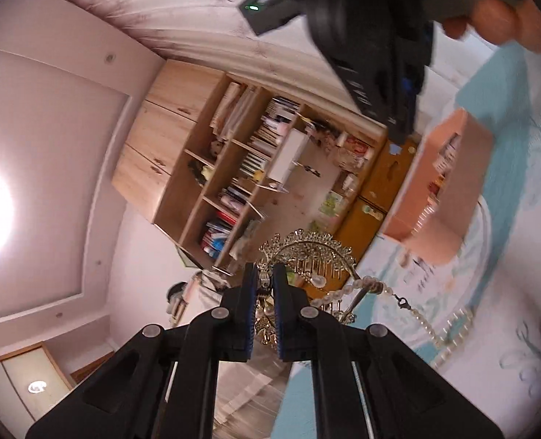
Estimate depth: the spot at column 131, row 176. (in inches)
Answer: about 64.2 in
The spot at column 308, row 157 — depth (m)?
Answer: about 1.455 m
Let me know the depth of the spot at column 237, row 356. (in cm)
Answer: about 6.6 cm
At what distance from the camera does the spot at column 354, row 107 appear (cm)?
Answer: about 90.0 cm
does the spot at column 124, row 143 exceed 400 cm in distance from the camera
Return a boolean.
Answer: false
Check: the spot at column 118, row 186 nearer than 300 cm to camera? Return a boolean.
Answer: true
